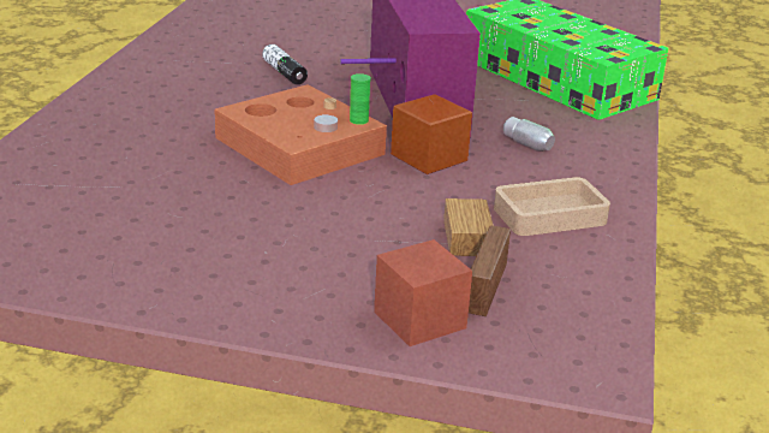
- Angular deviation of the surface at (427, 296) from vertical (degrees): 0
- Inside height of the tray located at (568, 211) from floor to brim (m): 0.012
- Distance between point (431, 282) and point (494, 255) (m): 0.072
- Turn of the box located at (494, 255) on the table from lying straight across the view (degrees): 73
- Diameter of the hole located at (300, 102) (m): 0.024
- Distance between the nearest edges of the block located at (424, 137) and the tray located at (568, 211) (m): 0.068
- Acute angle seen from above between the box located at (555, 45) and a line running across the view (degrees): 51
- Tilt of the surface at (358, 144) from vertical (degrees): 0
